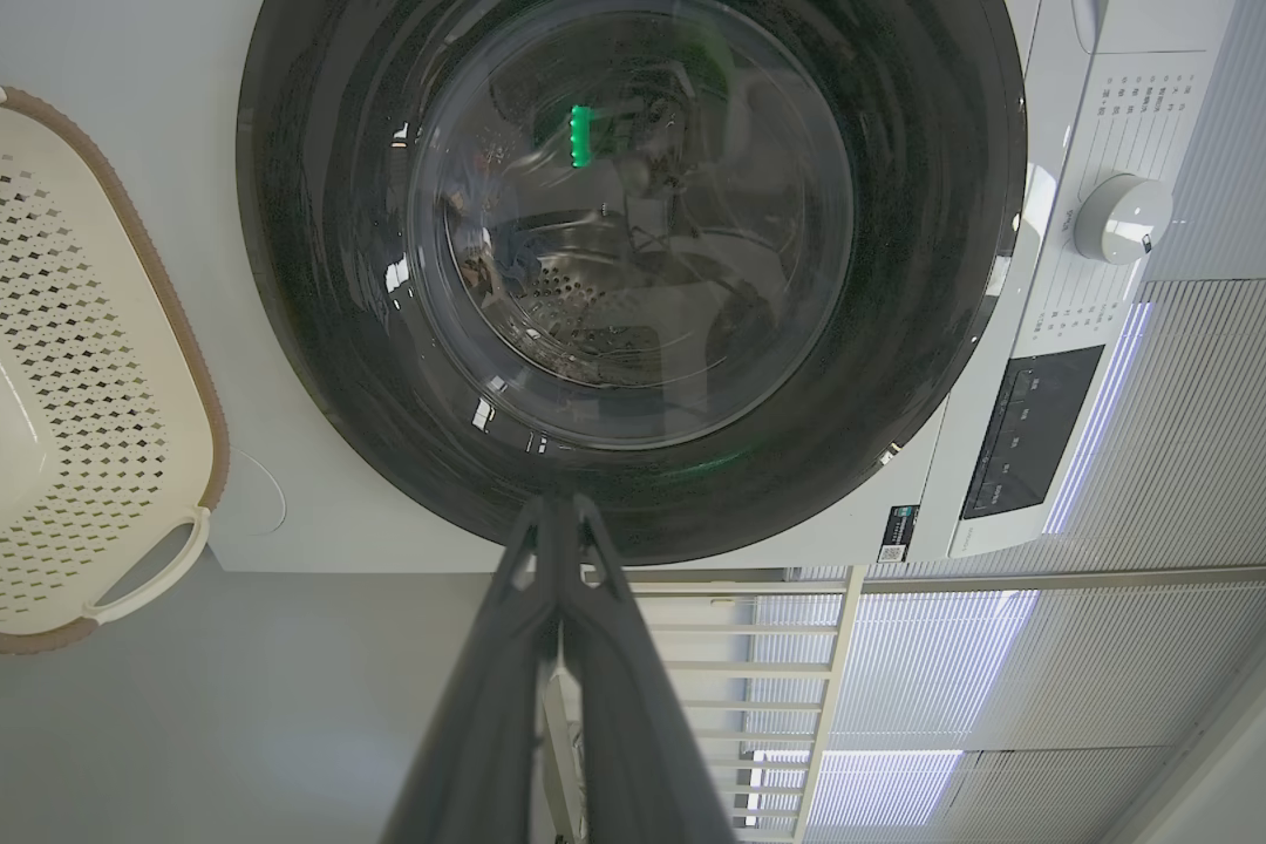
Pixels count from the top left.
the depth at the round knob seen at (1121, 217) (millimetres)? Seen from the camera, the round knob seen at (1121, 217) lies at a depth of 310 mm.
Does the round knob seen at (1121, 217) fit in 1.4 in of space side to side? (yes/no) no
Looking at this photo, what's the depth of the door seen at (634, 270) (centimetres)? The camera sees the door seen at (634, 270) at a depth of 41.4 cm.
